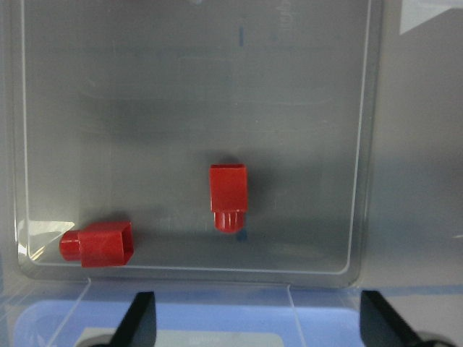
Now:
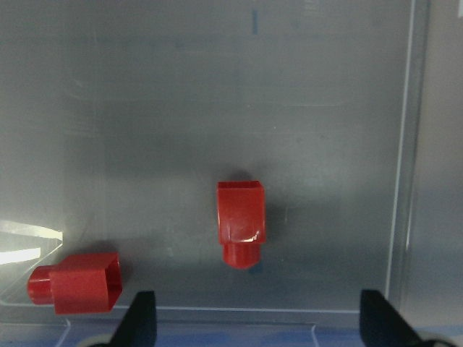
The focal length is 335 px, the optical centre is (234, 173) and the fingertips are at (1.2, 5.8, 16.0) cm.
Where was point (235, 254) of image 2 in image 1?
[224, 220]
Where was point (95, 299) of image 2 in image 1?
[114, 256]
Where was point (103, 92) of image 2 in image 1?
[115, 91]
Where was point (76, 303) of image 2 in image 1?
[98, 259]
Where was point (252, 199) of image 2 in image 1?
[238, 176]
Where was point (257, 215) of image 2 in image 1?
[242, 190]
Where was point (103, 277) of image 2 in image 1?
[120, 238]
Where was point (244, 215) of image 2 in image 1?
[231, 190]
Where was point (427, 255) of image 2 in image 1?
[380, 225]
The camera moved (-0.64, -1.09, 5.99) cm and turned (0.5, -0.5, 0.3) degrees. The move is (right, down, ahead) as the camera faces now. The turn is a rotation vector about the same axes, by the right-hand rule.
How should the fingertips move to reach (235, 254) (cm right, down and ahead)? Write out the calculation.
Match in image 1: (224, 220)
Lens distortion: small
Corrected for the turn = (224, 220) rotated by (-0.5, 0.5, -0.3) degrees = (227, 223)
Parallax in y = 223 - 254 = -31 px
Pixels from centre = 223 - 173 = 50 px
Depth = (focal length · move down - pixels from centre · move ahead) / parallax = (335 · (-1.09) - 50 · 5.99) / (-31) = (-365.15 - 299.5) / (-31) = -664.65 / (-31) = 21.4 cm
Right of the camera = (x - centre x) · depth / focal length = (235 - 234) · 21.4 / 335 = 0.1 cm
Down from the camera = (y - centre y) · depth / focal length = (254 - 173) · 21.4 / 335 = 5.2 cm
From the fingertips = (right, down, depth) - fingertips = (0.1, 5.2, 21.4) - (1.2, 5.8, 16.0) = (-1.1, -0.6, 5.4) cm
If I closed now, would that point be between the fingertips? no
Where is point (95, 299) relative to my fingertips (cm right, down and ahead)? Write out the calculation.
Match in image 1: (114, 256)
Lens distortion: small
Corrected for the turn = (114, 256) rotated by (-0.5, 0.5, -0.3) degrees = (117, 259)
Parallax in y = 259 - 299 = -40 px
Pixels from centre = 259 - 173 = 86 px
Depth = (focal length · move down - pixels from centre · move ahead) / parallax = (335 · (-1.09) - 86 · 5.99) / (-40) = (-365.15 - 515.14) / (-40) = -880.29 / (-40) = 22.0 cm
Right of the camera = (x - centre x) · depth / focal length = (95 - 234) · 22.0 / 335 = -9.1 cm
Down from the camera = (y - centre y) · depth / focal length = (299 - 173) · 22.0 / 335 = 8.3 cm
From the fingertips = (right, down, depth) - fingertips = (-9.1, 8.3, 22.0) - (1.2, 5.8, 16.0) = (-10.3, 2.5, 6.0) cm
If I closed now, would that point be between the fingertips? no
